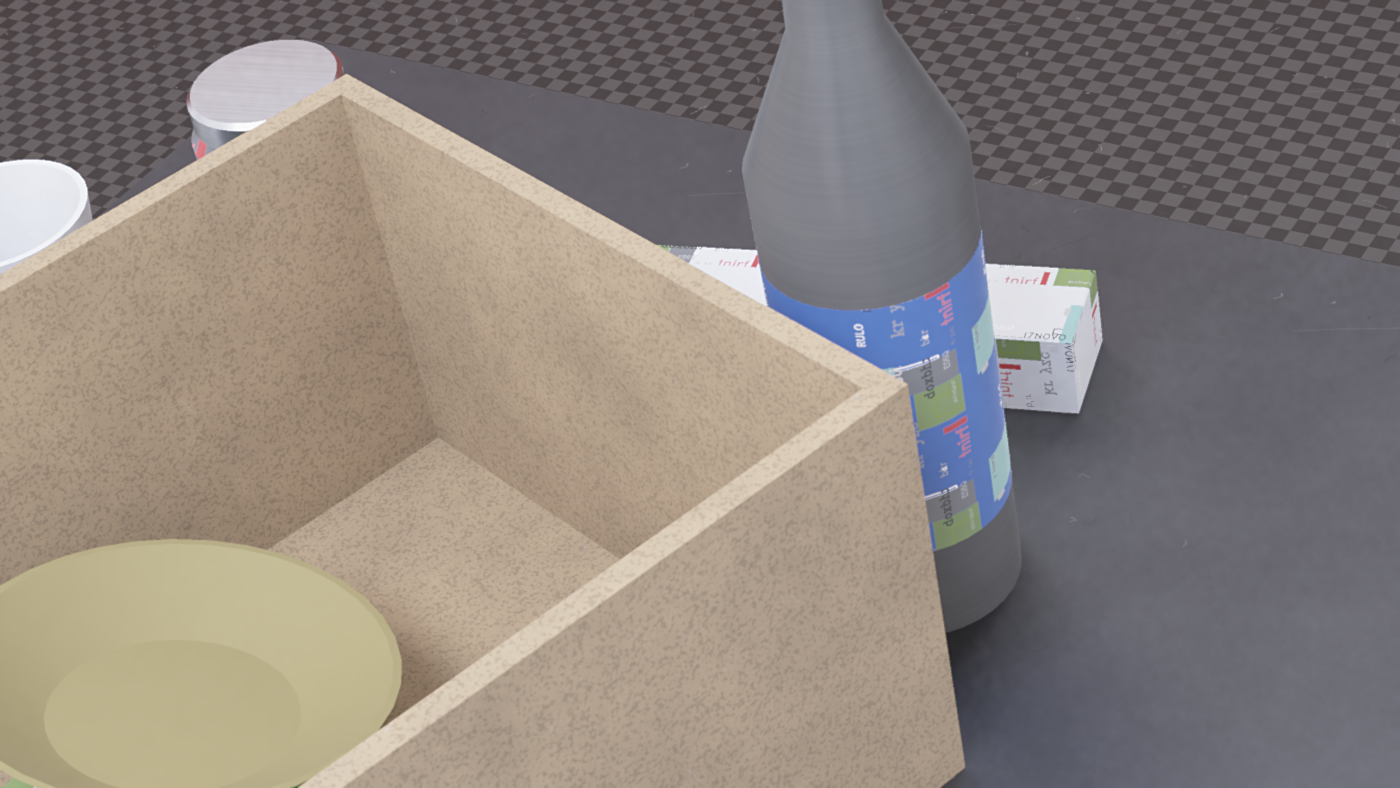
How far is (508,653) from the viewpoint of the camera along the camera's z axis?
2.719ft

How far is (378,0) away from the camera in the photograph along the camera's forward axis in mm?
2779

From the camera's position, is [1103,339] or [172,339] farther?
[1103,339]

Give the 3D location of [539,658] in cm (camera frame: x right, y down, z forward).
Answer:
(-4.6, 7.5, 83.1)

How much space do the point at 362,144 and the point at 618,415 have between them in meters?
0.147

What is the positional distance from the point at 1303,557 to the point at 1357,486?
43 mm

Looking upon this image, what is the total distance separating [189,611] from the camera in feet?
3.409

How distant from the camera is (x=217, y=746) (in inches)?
38.69

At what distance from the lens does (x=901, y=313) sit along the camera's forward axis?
37.82 inches

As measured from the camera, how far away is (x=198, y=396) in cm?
109.0

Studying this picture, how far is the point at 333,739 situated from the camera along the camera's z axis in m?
0.975

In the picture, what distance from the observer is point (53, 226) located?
4.107 feet

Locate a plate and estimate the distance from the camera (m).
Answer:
[187, 668], 1.019 m

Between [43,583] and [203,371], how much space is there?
0.108 metres

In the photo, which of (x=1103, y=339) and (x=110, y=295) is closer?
(x=110, y=295)

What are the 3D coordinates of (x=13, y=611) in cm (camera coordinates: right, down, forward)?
(-23.8, 7.5, 101.2)

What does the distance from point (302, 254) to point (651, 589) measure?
0.986 feet

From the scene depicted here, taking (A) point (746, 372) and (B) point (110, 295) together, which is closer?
(A) point (746, 372)
